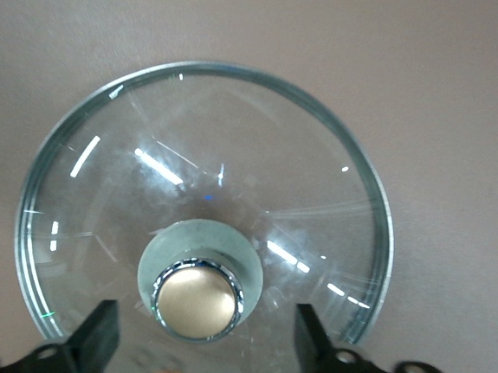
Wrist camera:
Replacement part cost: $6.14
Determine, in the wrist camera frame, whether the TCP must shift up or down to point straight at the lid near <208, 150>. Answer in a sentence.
In the camera picture, the jaws need to travel toward the lid near <208, 150> by going up.

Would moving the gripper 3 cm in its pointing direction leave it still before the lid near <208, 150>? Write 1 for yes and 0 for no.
1

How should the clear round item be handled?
Gently, holding it by its knob.

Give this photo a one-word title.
Reflections

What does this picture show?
A round, clear object with a shiny metallic knob rests on a plain brownish surface, with two dark gripper fingers at the bottom edge.

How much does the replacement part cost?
$6.14

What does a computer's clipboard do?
It temporarily holds text or files you copy or cut so you can paste them elsewhere.

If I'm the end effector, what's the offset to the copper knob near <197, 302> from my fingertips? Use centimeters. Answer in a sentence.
The TCP reaches the copper knob near <197, 302> after a tool-frame translation of 0.3 cm left, 1.9 cm up and 2.0 cm back.

